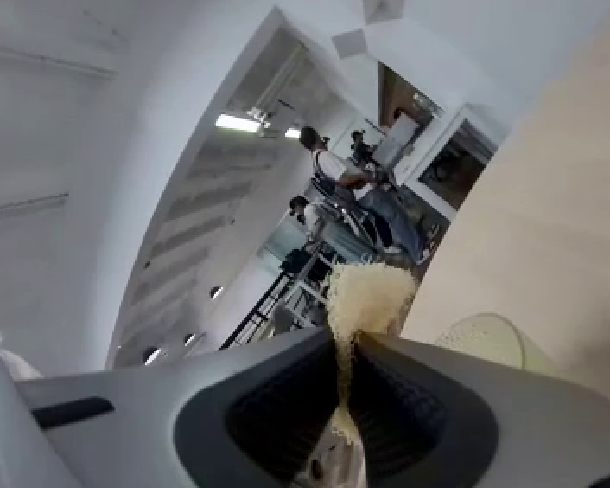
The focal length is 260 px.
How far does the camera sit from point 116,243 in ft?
7.279

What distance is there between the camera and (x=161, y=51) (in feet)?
5.025

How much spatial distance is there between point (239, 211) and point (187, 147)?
312.9 centimetres

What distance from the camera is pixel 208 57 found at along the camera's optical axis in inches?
58.36

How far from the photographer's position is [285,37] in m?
2.645

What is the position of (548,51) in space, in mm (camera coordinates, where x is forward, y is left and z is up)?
(478, -783, 604)

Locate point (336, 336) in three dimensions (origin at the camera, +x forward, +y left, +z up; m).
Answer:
(0.107, -0.012, -0.038)

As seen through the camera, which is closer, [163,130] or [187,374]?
[187,374]

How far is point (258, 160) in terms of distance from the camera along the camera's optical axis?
445.3 cm

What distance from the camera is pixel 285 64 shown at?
10.242ft

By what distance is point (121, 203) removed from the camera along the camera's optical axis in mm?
2052

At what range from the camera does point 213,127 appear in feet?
6.029

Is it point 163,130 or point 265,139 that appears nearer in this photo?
point 163,130

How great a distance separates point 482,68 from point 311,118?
135.86 inches

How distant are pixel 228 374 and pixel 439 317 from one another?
1.025ft

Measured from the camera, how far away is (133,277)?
240.7 cm

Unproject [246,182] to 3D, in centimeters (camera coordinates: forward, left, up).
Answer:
(464.5, 107.9, 108.1)

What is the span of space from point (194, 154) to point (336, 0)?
1466mm

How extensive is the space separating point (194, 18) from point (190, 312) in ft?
16.630

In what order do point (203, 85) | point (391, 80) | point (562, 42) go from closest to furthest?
point (562, 42), point (203, 85), point (391, 80)

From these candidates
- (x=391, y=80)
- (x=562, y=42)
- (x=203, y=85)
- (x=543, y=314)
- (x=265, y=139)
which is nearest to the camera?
(x=543, y=314)

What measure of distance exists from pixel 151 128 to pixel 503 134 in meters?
2.358

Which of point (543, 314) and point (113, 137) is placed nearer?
point (543, 314)
